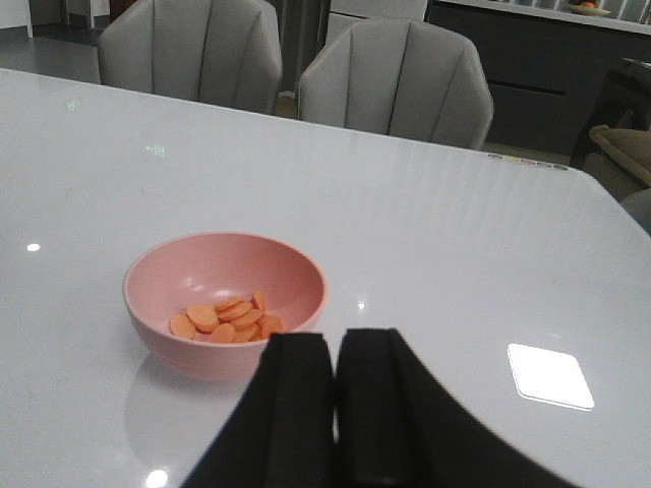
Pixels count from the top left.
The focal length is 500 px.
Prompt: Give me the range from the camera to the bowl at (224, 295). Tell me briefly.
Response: About 40.1 cm.

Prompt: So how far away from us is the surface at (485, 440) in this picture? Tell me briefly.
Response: Around 7.7 cm.

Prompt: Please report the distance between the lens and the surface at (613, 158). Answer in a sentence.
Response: I'd say 140.1 cm.

